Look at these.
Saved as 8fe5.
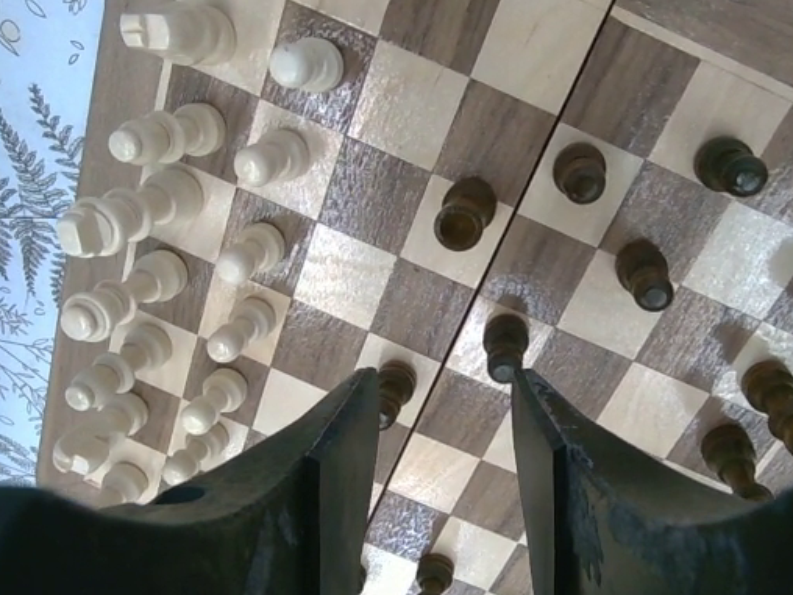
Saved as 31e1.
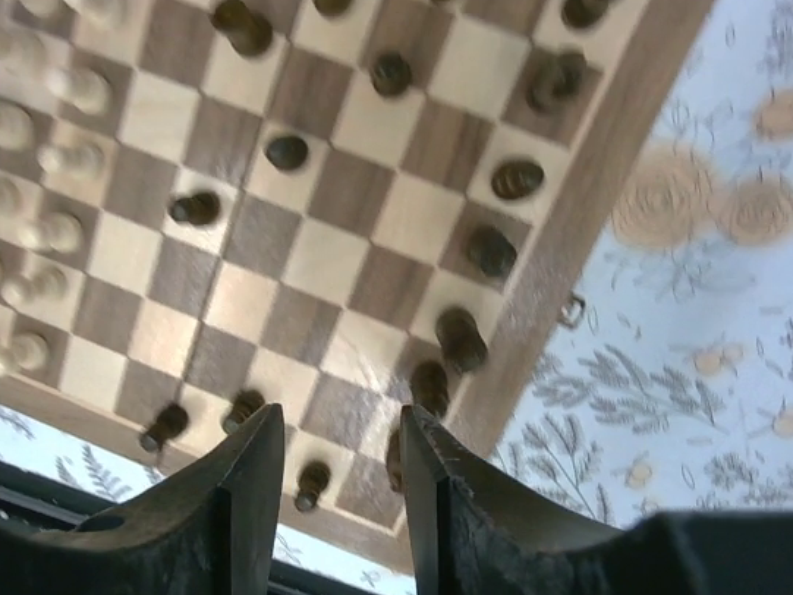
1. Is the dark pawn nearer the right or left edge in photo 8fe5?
Right
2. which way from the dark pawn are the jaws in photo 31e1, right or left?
Right
